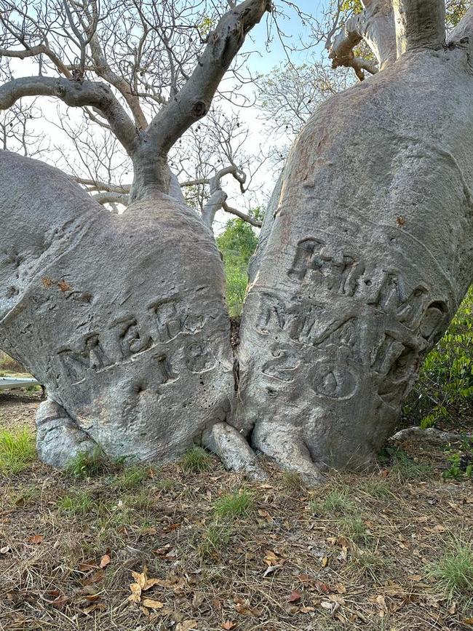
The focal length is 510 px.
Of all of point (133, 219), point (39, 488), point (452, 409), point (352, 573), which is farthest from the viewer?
point (452, 409)

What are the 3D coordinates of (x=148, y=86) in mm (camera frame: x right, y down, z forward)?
(-904, -2335, 5227)

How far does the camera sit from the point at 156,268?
3025 mm

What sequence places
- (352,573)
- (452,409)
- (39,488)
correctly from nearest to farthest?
(352,573), (39,488), (452,409)

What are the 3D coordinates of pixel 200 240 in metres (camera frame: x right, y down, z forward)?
(-0.23, -0.48, 3.29)

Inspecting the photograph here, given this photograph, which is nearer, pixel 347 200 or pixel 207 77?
pixel 347 200

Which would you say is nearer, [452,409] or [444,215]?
[444,215]

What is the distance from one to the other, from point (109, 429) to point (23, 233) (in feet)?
4.13

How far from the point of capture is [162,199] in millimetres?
3629

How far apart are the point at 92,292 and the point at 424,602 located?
2.21 m

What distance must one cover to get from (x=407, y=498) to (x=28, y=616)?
1807 millimetres

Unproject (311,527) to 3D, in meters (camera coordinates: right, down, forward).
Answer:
(0.33, 0.93, 2.24)

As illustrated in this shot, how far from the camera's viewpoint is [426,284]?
9.41 feet

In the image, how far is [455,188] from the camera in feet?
9.59

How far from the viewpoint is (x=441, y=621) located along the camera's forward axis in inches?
68.3

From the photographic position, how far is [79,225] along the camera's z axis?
10.00 feet

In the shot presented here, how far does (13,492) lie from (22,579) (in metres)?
0.77

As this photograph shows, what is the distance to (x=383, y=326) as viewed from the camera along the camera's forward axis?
9.25ft

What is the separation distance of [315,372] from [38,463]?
170cm

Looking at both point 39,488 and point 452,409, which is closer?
point 39,488

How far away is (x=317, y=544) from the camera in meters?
2.12

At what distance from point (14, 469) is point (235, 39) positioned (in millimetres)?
2994

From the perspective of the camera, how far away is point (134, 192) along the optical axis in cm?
385
